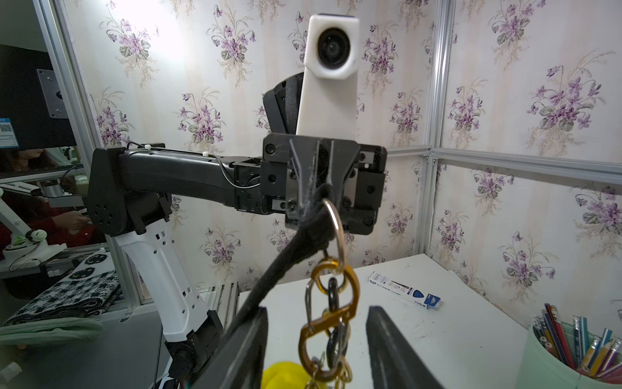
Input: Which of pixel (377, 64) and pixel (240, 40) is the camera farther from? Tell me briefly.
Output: Looks like pixel (377, 64).
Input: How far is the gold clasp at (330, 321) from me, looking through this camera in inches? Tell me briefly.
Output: About 4.1 inches.
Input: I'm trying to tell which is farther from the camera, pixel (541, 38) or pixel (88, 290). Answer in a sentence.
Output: That would be pixel (88, 290).
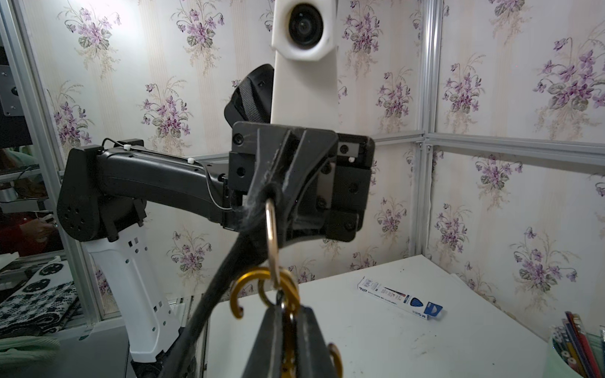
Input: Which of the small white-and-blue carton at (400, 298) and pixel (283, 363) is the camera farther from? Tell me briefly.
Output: Looks like the small white-and-blue carton at (400, 298).
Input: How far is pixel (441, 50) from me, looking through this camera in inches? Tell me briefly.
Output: About 29.3 inches.
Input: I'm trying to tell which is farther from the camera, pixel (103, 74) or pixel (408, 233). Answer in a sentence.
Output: That would be pixel (408, 233).
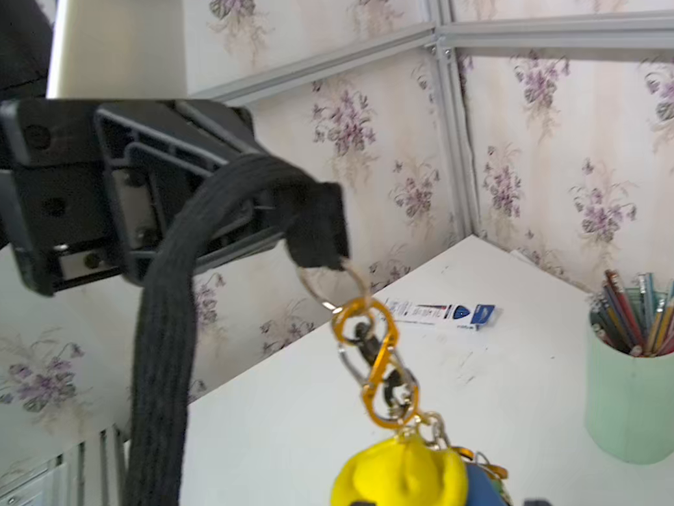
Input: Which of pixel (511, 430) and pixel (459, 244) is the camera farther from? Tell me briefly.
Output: Looks like pixel (459, 244).
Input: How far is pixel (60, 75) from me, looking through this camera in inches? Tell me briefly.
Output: About 7.3 inches.
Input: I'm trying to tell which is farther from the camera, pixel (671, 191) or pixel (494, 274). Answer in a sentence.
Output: That would be pixel (494, 274).
